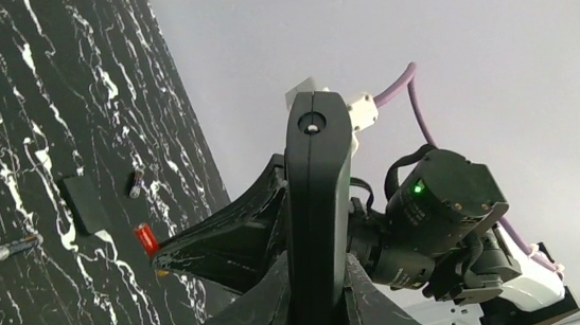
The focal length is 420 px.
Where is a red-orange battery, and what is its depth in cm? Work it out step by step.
Location: (145, 236)
Edges: (139, 224), (155, 253)
Apparent size = √((155 - 139)² + (253 - 224)²) = 33 px
Real size ≈ 2.4 cm
Distance from the camera = focal length × real size / apparent size = 420 × 2.4 / 33 = 30.5 cm
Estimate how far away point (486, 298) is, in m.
0.347
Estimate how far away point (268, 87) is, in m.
0.823
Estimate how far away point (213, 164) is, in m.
0.777
